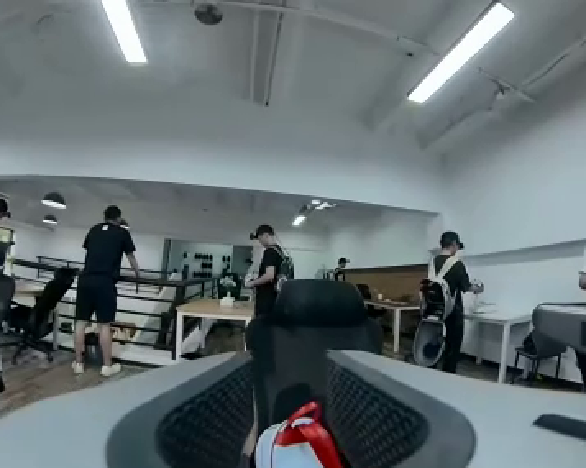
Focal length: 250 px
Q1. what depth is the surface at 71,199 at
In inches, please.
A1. It's 193.7 inches away.

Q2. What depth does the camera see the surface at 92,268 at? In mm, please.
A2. Somewhere near 2067 millimeters.

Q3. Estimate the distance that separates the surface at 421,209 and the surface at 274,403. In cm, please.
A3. About 327.2 centimeters apart.

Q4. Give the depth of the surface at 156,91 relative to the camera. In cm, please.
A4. I'd say 274.8 centimeters.

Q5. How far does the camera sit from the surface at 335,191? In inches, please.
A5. Approximately 119.8 inches.

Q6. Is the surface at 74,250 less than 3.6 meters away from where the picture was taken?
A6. no

